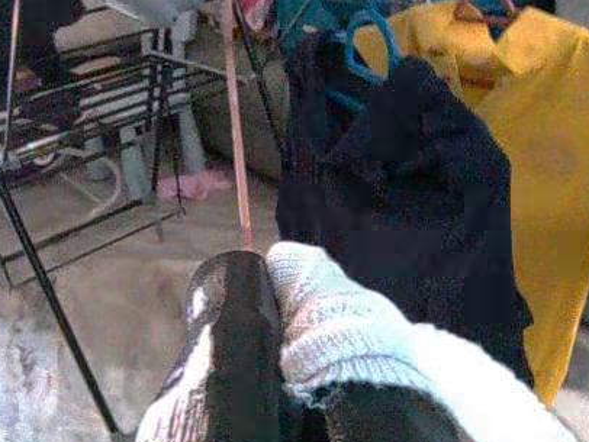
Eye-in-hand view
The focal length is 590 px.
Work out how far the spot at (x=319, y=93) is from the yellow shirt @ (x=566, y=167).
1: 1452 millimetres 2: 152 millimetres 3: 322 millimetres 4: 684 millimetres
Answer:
3: 322 millimetres
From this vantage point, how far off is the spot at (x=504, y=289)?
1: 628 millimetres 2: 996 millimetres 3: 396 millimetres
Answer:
1: 628 millimetres
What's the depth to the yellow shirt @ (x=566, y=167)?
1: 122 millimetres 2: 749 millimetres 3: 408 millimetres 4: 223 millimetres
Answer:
2: 749 millimetres
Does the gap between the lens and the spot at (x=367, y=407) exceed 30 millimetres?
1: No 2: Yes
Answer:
2: Yes
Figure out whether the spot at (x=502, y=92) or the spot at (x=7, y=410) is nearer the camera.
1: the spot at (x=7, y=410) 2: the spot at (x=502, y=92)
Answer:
2: the spot at (x=502, y=92)
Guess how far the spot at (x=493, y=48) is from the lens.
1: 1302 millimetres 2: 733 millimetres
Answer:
2: 733 millimetres
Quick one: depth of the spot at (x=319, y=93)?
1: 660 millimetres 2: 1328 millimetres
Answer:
1: 660 millimetres
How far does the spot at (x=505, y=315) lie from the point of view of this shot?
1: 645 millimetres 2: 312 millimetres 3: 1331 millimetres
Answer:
1: 645 millimetres
